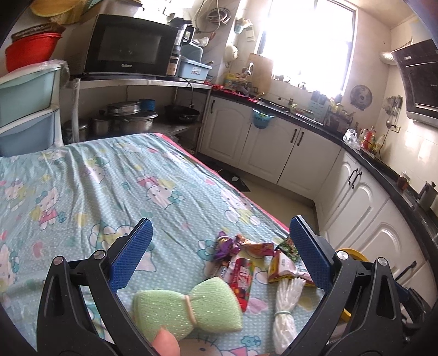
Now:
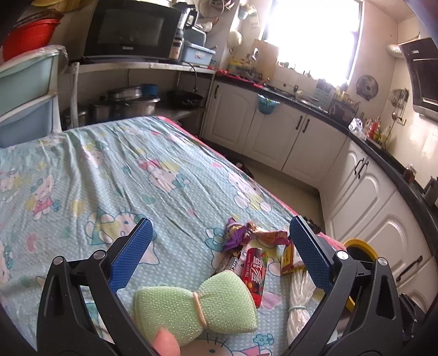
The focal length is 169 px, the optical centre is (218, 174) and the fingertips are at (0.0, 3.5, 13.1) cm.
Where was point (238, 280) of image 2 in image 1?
[225, 285]
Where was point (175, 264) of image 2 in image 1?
[170, 272]
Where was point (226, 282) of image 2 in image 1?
[214, 287]
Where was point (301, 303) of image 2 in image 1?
[286, 308]
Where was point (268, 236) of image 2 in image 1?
[256, 248]
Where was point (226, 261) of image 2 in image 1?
[215, 270]
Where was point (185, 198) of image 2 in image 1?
[180, 213]
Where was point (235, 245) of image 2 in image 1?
[224, 255]
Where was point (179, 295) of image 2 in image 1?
[173, 297]
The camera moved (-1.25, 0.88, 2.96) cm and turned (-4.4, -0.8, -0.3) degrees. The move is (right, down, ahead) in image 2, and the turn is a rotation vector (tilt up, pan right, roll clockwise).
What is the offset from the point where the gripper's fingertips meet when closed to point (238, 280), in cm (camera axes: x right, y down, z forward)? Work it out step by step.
Match in image 1: (225, 285)
Lens distortion: too large to triangulate
Depth ≈ 16.8 cm
Right of the camera ≈ 2.3 cm
Down from the camera ≈ 12.3 cm
Offset = (right, down, depth) − fingertips = (2.3, 12.3, 16.8) − (0.0, 3.5, 13.1) = (2.3, 8.8, 3.7) cm
Would closing now pinch that exact spot? no
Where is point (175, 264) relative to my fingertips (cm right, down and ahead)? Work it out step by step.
Match in image 1: (170, 272)
Lens distortion: too large to triangulate
Depth ≈ 20.3 cm
Right of the camera ≈ -5.9 cm
Down from the camera ≈ 12.4 cm
Offset = (right, down, depth) − fingertips = (-5.9, 12.4, 20.3) − (0.0, 3.5, 13.1) = (-5.9, 8.9, 7.2) cm
Would closing now pinch that exact spot? no
